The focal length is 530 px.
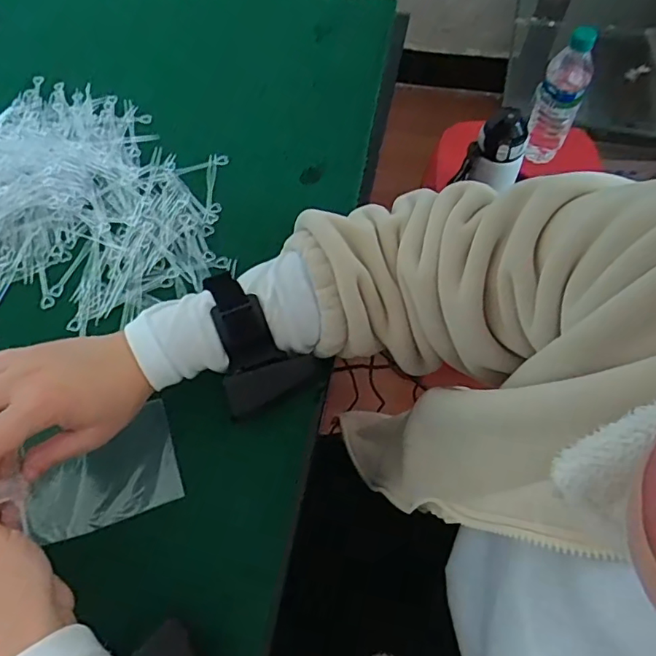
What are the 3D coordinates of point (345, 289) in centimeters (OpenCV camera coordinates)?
(1.3, -2.7, 37.8)

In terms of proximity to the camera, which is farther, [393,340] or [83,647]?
[393,340]

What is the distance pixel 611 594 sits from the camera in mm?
244

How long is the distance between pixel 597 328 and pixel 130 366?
28.2cm

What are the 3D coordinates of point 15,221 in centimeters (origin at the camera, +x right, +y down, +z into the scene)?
(-29.3, -10.0, 50.0)

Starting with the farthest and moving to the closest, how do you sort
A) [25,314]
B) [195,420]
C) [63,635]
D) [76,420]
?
[25,314] > [195,420] > [76,420] > [63,635]

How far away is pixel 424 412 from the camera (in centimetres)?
40.5

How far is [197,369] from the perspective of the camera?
38.3 centimetres

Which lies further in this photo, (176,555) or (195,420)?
(195,420)

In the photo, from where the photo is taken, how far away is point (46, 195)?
49.8 centimetres

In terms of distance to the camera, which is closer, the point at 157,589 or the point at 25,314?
the point at 157,589

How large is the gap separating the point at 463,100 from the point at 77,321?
1.43 m

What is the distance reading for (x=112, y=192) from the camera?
51.4 centimetres

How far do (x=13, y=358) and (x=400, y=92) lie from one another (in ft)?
4.69

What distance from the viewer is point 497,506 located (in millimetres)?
302

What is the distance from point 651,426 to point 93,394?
301 millimetres

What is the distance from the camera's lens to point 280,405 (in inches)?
16.50

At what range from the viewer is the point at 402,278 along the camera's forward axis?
37.0 centimetres

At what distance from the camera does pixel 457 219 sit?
35.9cm

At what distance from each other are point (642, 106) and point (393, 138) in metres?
0.61

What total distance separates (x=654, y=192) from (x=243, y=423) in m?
0.31

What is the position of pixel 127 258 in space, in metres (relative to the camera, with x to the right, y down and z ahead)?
(-0.181, -0.063, 0.481)

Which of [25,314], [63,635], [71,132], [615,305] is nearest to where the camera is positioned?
[615,305]
